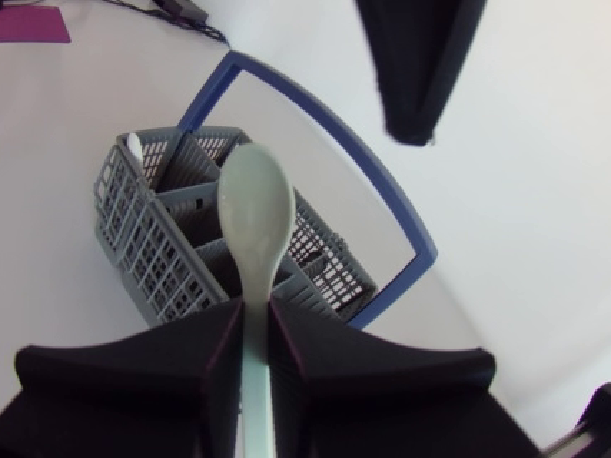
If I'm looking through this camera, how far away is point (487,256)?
Approximately 26.3 inches.
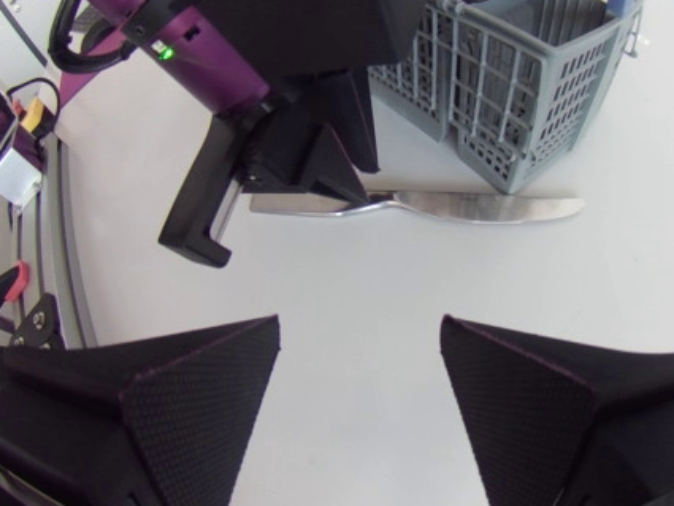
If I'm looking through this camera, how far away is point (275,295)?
Approximately 8.8 inches.
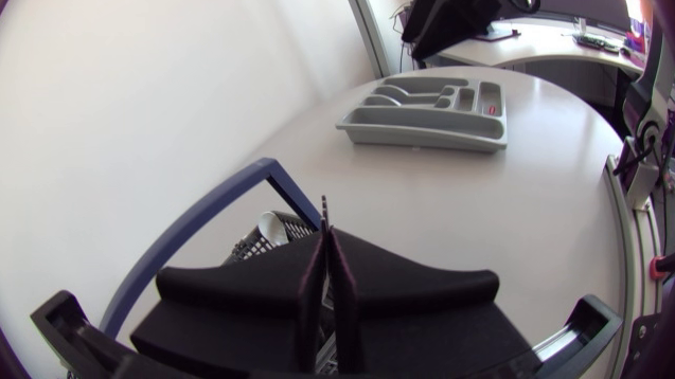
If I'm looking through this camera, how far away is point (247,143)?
Approximately 27.8 inches.
